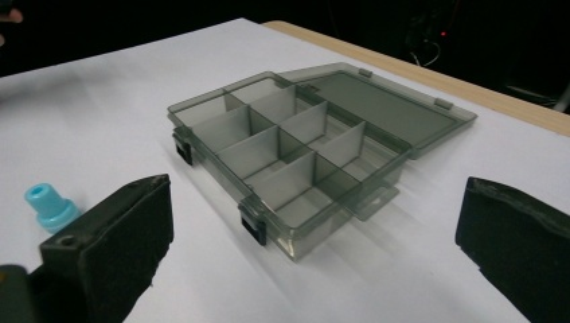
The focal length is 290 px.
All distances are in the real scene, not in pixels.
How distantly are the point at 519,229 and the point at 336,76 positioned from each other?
370mm

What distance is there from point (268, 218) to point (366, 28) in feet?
5.051

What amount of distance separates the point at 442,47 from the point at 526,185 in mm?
1602

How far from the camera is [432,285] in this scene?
0.629 ft

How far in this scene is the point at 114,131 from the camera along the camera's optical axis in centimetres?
34.2

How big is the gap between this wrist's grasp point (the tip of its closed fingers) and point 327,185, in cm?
13.2

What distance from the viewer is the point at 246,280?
200 millimetres

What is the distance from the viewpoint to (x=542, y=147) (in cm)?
28.9

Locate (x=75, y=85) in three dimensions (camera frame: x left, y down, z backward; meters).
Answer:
(0.311, -0.115, -0.433)

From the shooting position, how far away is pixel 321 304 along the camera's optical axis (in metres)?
0.186

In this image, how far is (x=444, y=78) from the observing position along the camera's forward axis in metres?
0.455

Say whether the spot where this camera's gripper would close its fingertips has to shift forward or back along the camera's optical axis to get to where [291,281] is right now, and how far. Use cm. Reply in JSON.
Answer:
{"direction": "forward", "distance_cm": 8.6}

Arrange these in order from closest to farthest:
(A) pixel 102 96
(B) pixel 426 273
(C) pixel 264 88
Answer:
(B) pixel 426 273
(C) pixel 264 88
(A) pixel 102 96

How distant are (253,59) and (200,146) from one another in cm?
28.2

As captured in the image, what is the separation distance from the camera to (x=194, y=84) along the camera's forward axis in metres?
0.425

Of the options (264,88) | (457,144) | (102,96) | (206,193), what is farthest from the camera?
(102,96)

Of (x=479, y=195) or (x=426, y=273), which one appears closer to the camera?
(x=479, y=195)

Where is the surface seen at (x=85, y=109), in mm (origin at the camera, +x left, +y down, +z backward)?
(261, -69, -380)

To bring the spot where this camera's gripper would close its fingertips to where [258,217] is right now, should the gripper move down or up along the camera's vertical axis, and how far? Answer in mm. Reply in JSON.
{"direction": "down", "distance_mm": 29}

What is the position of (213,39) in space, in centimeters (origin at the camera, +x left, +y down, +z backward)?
(13.6, -23.7, -56.1)

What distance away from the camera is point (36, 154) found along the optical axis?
31.5 cm

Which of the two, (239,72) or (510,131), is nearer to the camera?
(510,131)

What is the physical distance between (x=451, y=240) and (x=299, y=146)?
0.138 meters

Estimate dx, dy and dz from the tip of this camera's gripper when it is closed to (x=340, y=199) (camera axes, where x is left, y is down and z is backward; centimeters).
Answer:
(-2.9, 1.7, -8.4)

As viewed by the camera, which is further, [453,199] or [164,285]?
[453,199]

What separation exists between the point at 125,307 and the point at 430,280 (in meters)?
0.192

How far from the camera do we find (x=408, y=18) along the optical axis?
1331 millimetres
